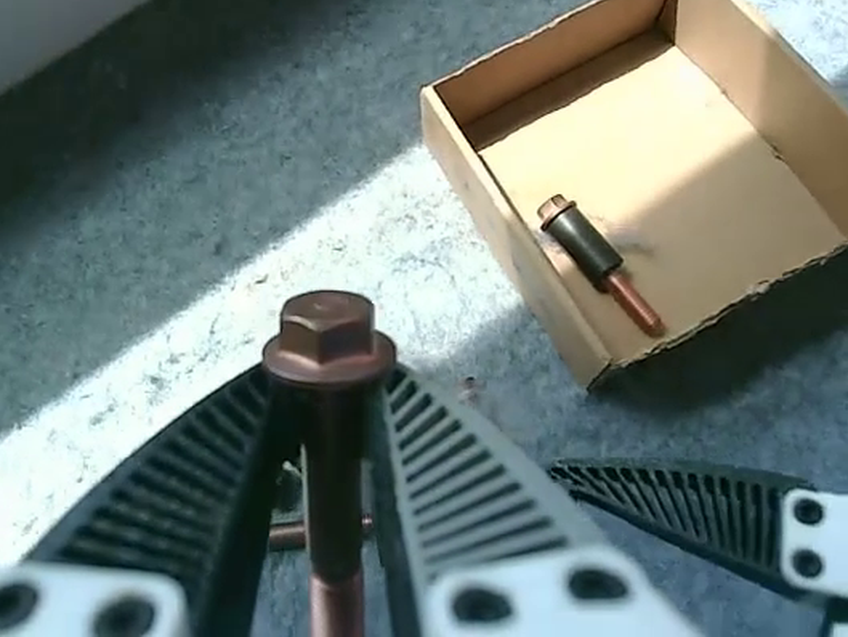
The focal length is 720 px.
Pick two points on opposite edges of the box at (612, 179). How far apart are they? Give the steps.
Actual size ~ 15.8 cm
Opposite edges: (492, 250), (808, 66)
Size in pixels = sqrt((808 - 492)**2 + (250 - 66)**2) = 366 px
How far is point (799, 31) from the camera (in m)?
0.384
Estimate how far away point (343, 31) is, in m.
0.429
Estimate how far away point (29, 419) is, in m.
0.361
